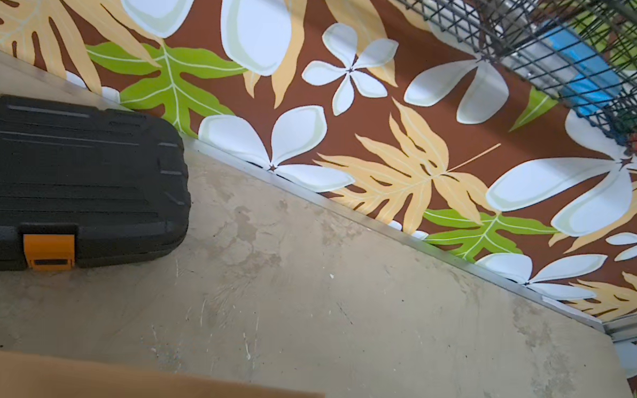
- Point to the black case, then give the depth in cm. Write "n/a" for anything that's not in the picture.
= (x=21, y=187), 23.6 cm
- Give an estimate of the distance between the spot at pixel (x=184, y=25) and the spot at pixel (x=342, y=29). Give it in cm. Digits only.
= 16.5
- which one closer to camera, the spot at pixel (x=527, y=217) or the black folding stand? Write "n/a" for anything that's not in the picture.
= n/a
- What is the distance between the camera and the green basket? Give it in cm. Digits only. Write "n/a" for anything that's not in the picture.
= n/a
